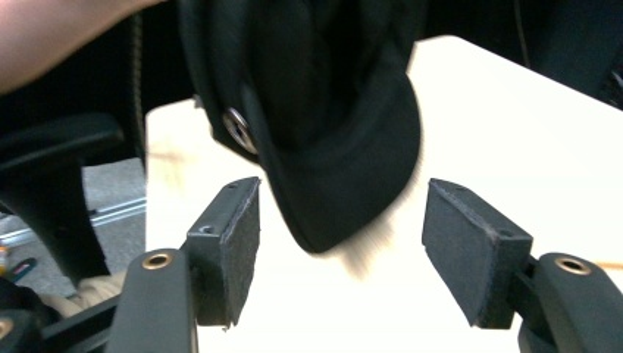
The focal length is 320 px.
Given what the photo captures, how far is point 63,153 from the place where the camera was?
391mm

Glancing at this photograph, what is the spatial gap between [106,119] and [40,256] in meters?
1.105

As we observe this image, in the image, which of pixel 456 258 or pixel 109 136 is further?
pixel 109 136

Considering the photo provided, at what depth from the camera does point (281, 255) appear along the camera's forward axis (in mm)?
300

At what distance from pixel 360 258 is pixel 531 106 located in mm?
341

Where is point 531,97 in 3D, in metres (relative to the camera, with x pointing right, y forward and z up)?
(0.313, 0.451, 0.112)

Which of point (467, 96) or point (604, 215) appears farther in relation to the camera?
point (467, 96)

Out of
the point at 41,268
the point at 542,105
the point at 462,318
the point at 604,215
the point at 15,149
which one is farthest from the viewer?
the point at 41,268

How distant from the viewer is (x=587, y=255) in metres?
0.273

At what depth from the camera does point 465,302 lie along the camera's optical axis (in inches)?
3.25

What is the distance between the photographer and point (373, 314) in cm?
25.3

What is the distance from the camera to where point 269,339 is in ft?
0.805

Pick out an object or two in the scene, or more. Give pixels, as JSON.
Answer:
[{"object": "peak", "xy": [346, 199]}]

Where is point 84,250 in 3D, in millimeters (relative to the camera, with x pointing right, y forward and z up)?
(-360, 504, -118)

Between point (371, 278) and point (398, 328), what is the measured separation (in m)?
0.045

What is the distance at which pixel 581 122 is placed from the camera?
40.3 centimetres

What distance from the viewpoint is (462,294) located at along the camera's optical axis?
8.4cm

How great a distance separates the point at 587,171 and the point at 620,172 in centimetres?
3.1
